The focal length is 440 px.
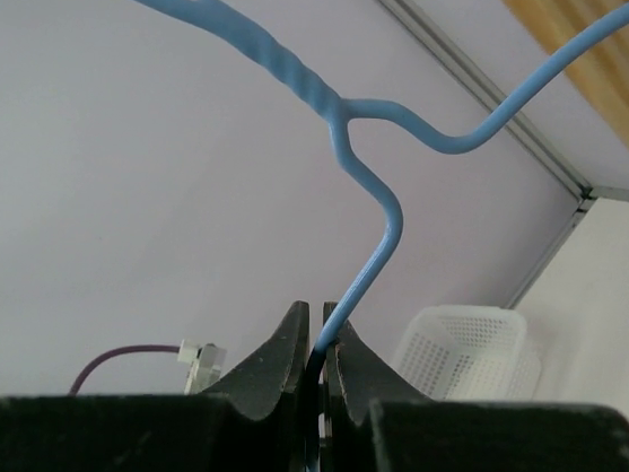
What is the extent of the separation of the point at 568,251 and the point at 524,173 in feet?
0.542

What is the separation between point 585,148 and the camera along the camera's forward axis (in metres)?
0.726

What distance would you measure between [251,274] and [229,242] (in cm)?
6.7

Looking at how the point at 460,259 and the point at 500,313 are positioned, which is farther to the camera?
the point at 460,259

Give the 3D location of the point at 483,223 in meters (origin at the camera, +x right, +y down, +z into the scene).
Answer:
(0.320, -0.024, 0.825)

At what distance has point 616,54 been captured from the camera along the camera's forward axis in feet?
0.361

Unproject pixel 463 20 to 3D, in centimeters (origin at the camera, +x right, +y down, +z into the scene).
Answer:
(22.0, -31.8, 65.1)

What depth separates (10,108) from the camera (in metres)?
0.626

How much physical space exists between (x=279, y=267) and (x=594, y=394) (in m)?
0.502

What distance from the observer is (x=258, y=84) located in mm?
688

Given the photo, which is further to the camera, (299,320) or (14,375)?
(14,375)

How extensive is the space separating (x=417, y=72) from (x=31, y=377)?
802mm

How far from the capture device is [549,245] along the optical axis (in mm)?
844

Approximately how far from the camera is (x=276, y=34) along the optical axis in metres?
0.678

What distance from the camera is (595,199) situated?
80.2 centimetres

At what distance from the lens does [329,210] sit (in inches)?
29.76

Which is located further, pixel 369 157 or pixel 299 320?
pixel 369 157

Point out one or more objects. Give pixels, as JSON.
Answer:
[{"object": "hanger", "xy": [391, 218]}]
